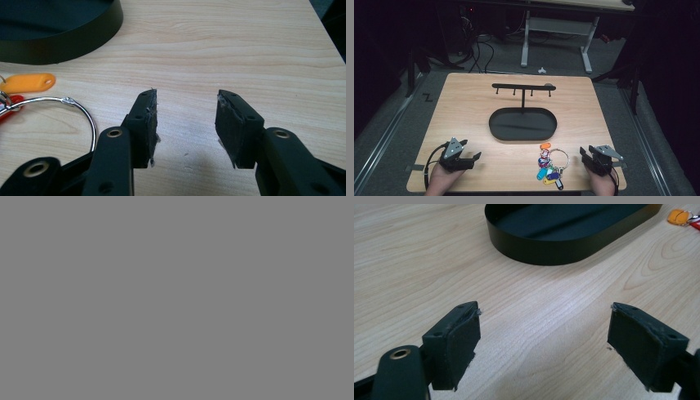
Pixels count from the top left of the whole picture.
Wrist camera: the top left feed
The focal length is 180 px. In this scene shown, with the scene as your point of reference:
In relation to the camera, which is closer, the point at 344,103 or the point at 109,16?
the point at 344,103

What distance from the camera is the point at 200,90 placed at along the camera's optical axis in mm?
160

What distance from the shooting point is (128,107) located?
15.0 cm

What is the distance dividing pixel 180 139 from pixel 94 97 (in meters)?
0.086

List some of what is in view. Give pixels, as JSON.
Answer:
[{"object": "large metal ring", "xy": [79, 112]}]

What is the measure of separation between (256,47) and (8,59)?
0.852ft

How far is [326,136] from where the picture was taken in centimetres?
13.2

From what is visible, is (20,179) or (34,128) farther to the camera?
(34,128)

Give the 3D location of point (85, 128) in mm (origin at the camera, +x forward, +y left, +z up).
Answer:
(139, 69, -24)

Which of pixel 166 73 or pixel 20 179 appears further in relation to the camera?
pixel 166 73

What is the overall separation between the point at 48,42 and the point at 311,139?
236 millimetres

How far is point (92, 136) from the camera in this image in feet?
0.437

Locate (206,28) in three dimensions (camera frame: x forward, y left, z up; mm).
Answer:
(214, -40, 83)

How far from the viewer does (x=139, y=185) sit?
11.4 cm

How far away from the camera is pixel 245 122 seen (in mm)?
70

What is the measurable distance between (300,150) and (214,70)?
0.400 feet

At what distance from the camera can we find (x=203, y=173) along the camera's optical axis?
118mm

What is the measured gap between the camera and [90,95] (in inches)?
6.25
